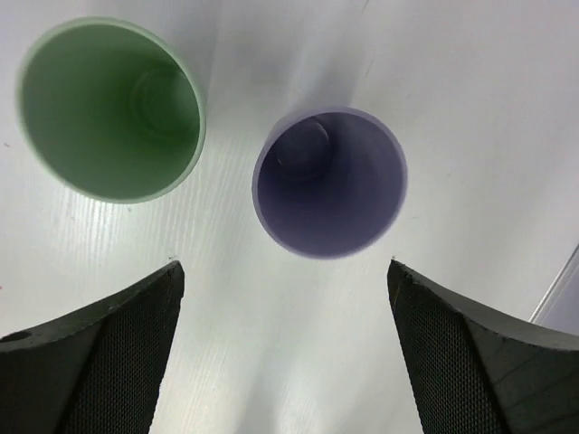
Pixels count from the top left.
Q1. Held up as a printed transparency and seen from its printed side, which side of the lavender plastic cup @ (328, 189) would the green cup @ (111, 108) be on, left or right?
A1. Left

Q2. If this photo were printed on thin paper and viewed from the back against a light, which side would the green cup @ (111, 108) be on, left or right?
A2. Right

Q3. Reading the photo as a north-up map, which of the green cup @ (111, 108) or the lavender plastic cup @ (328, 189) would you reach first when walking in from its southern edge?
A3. The lavender plastic cup

